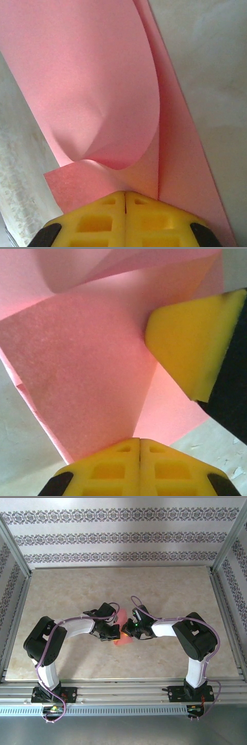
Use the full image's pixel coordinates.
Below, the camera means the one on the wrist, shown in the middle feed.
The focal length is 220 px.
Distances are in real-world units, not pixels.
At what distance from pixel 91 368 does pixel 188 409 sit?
65 millimetres

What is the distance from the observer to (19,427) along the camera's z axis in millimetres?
82

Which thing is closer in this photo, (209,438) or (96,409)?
(96,409)

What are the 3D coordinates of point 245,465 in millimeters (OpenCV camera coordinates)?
(108, 82, 185)

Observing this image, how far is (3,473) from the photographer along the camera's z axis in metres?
0.085

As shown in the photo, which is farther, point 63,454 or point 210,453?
point 210,453

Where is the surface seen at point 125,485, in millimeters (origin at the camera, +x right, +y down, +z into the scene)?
(0, 30, 58)

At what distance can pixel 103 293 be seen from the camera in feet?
0.255

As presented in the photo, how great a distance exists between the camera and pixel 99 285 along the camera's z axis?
76mm

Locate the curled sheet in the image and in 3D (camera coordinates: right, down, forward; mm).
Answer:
(76, 374), at (-18, 1, 84)

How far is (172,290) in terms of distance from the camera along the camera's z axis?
0.090 meters

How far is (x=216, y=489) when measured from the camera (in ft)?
0.180

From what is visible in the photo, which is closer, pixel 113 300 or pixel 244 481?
pixel 113 300

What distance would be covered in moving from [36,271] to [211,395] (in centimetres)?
6.4

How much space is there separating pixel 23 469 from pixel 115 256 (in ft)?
0.287

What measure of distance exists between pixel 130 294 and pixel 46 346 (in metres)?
0.036

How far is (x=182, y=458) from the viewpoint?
0.071 m

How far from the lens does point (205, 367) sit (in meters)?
0.061
